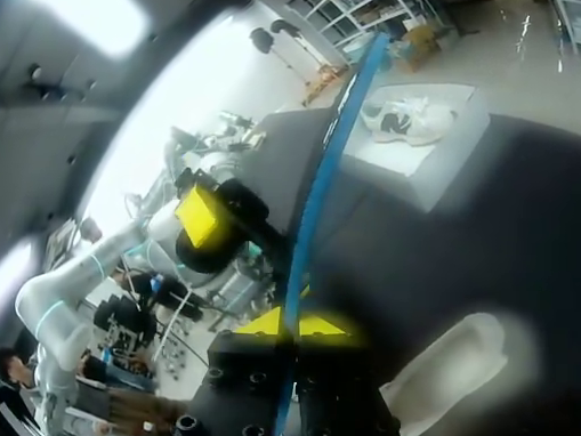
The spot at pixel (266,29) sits 356.8 cm from the camera.
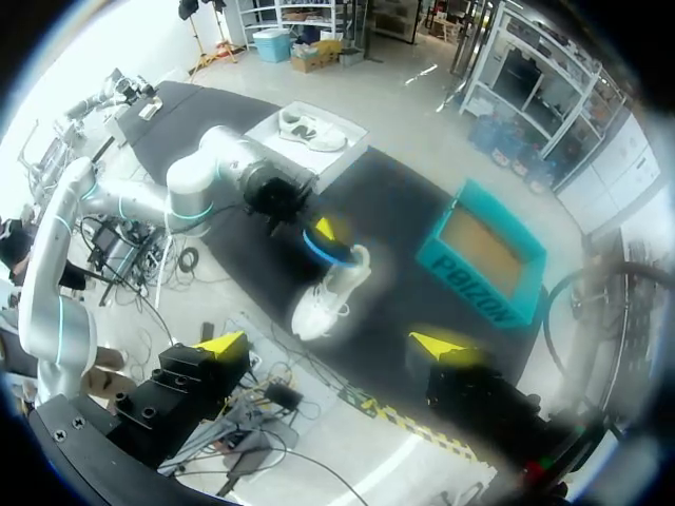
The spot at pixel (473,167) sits 177.0 cm from the camera.
